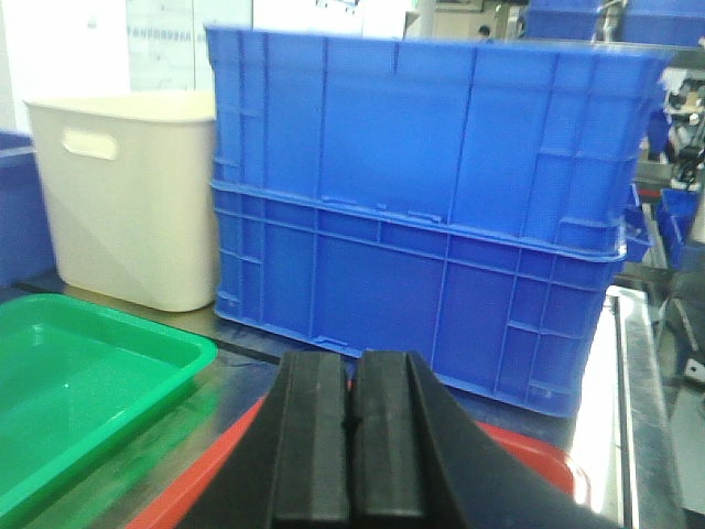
Query: Give me the depth of the point at (611, 116). Write numbers in words.
Result: four hundred twenty millimetres
Query: Depth estimate for the point at (353, 44), please. Write numbers in words.
Result: four hundred eighty-six millimetres
Query: How much more depth does the point at (537, 216) have than the point at (404, 507)? Write numbers in words.
Result: three hundred ninety millimetres
Query: What distance separates the point at (84, 323) from the camera? Write numbers in words.
Result: five hundred eighty-seven millimetres
Query: Where along the depth axis is the point at (177, 317), counting from the camera? Write numbers in words.
Result: six hundred forty-five millimetres
Query: How far into the scene is the point at (83, 157), counting from the camera? Write numbers in words.
Result: six hundred eight millimetres
